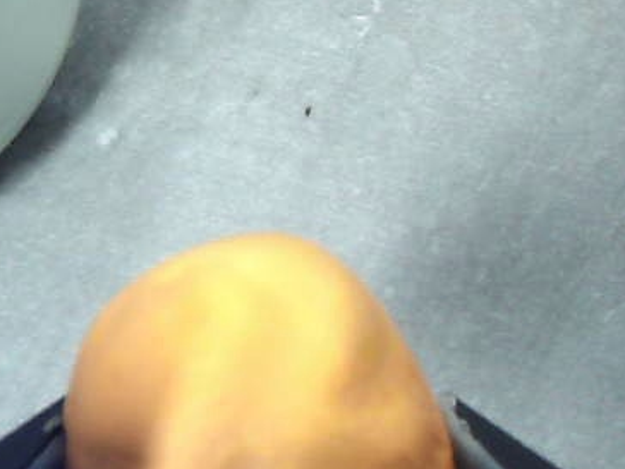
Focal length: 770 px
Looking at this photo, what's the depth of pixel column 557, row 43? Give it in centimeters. 34 centimeters
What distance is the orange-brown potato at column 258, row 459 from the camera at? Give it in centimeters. 9 centimeters
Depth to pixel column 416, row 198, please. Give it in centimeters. 32 centimeters
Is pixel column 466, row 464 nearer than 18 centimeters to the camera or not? yes
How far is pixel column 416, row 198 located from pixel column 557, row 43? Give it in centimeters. 9 centimeters
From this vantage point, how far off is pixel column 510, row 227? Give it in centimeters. 32 centimeters
